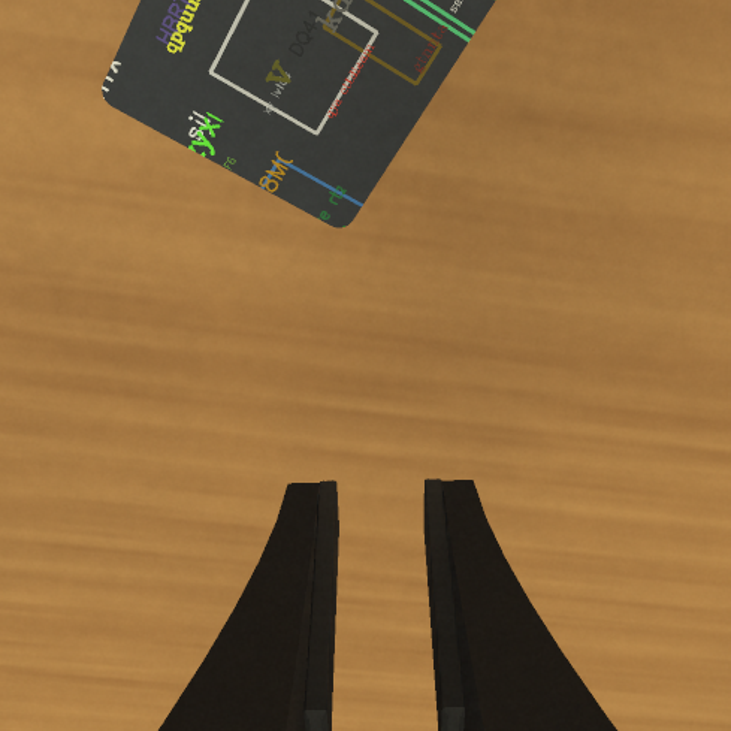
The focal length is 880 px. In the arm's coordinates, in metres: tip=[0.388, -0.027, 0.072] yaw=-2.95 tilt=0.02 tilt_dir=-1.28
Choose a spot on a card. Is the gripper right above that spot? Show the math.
Card: pixel (307, 45)
Where the gripper would land: (376, 154)
Gap right in the image ≈ -0.012 m
Gap up in the image ≈ 0.021 m
Image right, in the arm's axes = (cos(yaw), sin(yaw)) = (cos(-2.95), sin(-2.95)) = (-0.982, -0.190)
Image up, in the arm's axes = (-sin(yaw), cos(yaw)) = (0.190, -0.982)
Move = gap right × image right + gap up × image up = -0.012 × (-0.982, -0.190) + 0.021 × (0.190, -0.982) = (0.016, -0.018) m
Goal = tip + move = (0.388, -0.027) + (0.016, -0.018) = (0.404, -0.045) m
Distance to move = √(0.016² + (-0.018)²) = 0.024 m
Lined up (within 0.02 m)? 0.024 ≥ 0.02, so no
